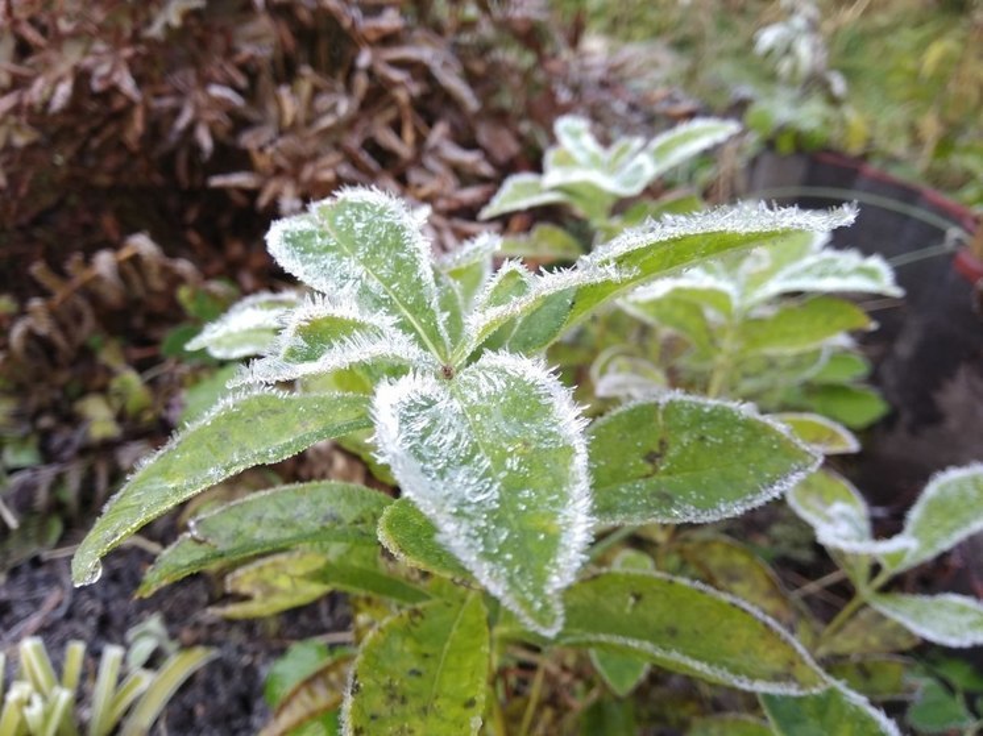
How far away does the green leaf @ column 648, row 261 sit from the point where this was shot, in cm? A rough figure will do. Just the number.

16

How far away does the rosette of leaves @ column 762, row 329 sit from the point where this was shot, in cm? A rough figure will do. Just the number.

26

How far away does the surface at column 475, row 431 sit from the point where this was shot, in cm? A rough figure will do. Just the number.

15

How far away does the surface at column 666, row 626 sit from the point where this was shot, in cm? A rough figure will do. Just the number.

18

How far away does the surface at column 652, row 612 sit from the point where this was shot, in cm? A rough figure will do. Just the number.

19

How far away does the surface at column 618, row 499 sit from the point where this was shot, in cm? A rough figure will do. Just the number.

18

